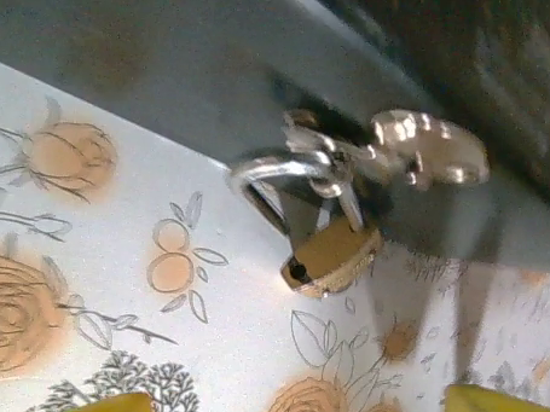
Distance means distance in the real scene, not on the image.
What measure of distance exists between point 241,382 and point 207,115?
87mm

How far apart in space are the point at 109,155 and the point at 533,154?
9.4 cm

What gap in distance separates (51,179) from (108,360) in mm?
48

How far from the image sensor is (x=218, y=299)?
0.453 ft

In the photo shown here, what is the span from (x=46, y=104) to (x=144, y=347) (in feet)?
0.214

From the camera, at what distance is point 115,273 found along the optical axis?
12.1 cm

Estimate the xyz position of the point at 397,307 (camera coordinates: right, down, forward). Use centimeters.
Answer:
(4.9, 4.1, 18.6)

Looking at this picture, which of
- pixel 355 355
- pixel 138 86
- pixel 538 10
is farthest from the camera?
pixel 355 355

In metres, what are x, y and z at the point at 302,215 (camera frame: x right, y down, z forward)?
(0.009, 0.003, 0.154)

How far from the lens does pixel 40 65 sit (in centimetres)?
10.0

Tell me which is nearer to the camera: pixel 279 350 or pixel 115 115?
pixel 115 115

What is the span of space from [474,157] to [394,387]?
144 millimetres

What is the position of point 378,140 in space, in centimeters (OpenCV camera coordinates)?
(1.6, -1.0, 7.3)

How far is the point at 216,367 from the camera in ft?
0.455

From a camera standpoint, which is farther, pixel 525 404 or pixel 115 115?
pixel 115 115

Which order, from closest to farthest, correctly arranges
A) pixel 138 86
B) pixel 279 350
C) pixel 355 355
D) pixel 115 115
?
pixel 138 86, pixel 115 115, pixel 279 350, pixel 355 355

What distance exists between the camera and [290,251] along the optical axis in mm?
153

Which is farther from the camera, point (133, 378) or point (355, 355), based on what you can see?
point (355, 355)

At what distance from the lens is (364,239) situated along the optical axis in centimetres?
13.0

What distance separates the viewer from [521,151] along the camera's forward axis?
71 mm

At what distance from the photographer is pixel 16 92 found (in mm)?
107

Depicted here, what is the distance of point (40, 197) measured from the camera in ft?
0.362

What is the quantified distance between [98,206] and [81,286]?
0.020 m
